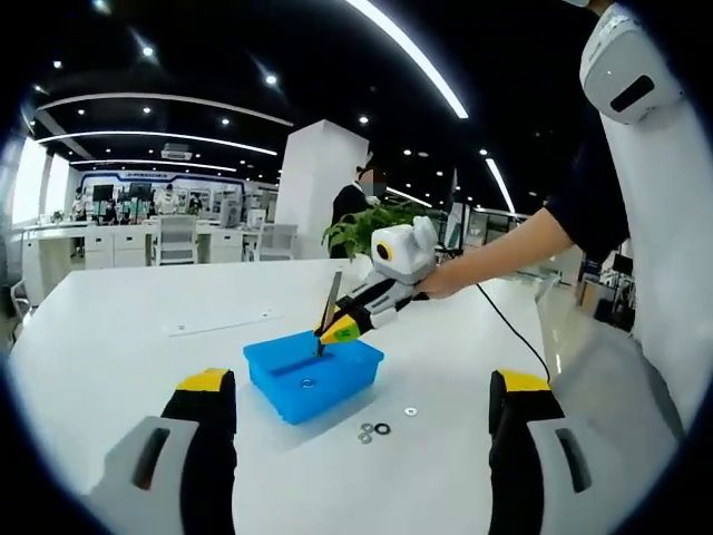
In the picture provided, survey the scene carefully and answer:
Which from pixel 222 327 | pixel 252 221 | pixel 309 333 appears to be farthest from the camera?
pixel 252 221

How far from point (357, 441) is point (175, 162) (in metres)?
6.561

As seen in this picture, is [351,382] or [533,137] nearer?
[351,382]

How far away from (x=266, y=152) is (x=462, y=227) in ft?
15.218

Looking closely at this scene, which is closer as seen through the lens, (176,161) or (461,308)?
(461,308)

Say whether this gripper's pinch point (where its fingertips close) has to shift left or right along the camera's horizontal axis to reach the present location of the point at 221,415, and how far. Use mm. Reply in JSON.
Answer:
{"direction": "left", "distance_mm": 56}

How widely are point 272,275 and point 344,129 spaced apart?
11.211 feet

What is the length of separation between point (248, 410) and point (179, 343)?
0.671 ft

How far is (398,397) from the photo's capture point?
30.1 cm

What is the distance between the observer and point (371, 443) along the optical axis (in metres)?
0.212

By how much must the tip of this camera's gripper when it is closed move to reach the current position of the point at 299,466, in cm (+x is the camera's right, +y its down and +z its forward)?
(-6.5, 13.7, 4.9)

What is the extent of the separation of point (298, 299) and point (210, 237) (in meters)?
2.290

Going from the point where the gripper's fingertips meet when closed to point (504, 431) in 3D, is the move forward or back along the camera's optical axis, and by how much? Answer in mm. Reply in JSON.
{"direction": "back", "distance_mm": 61}

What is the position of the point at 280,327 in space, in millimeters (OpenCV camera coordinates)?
(-172, 125, 469)

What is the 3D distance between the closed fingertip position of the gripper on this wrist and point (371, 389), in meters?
0.234

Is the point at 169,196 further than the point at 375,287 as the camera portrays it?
Yes

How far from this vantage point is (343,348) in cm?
37.7

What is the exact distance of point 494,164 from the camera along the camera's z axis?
361.9 centimetres

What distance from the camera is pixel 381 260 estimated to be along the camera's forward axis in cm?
31.3

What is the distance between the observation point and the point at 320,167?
10.672 feet

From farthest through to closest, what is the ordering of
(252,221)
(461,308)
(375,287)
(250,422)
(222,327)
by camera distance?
1. (252,221)
2. (461,308)
3. (222,327)
4. (375,287)
5. (250,422)

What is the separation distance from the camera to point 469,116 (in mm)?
2288

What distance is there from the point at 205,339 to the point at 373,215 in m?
0.683

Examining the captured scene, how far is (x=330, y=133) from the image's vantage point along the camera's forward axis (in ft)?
10.557

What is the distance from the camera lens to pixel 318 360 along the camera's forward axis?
36.8cm

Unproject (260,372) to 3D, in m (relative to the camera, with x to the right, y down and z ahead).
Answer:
(-0.120, 0.124, 0.241)

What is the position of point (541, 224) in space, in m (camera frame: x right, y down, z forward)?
(0.261, -0.063, 0.262)
